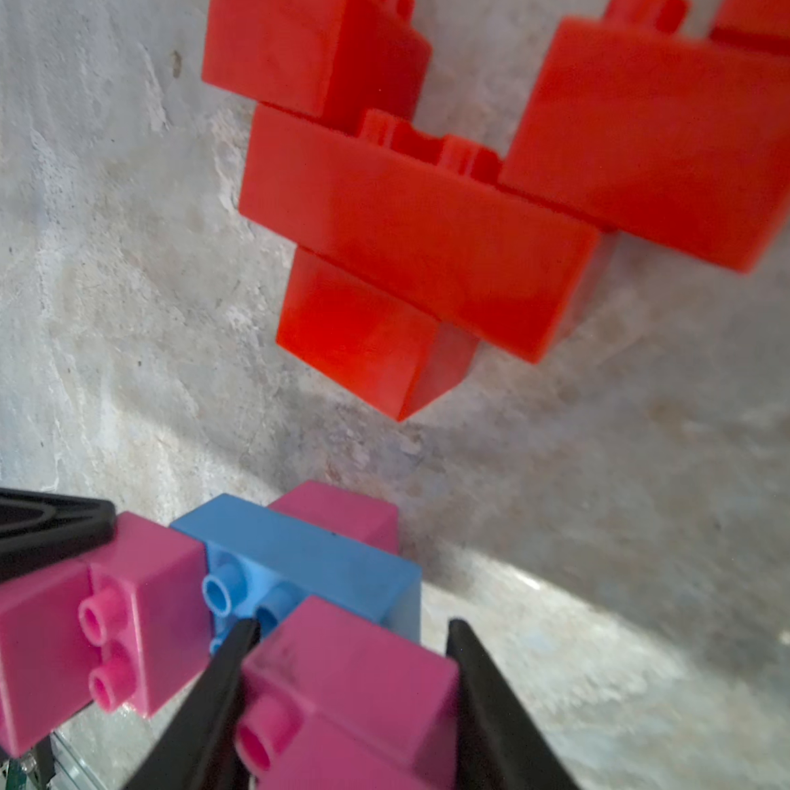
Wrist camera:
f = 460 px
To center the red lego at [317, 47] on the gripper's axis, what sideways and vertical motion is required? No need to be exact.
8 millimeters left, 100 millimeters up
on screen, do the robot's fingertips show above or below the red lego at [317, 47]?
below
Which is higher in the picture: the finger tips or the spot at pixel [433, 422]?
the spot at pixel [433, 422]
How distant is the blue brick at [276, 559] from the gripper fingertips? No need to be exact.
25 millimeters
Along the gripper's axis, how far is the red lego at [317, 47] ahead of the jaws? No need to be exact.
28 millimeters
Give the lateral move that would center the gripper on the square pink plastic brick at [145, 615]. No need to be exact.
46 millimeters left
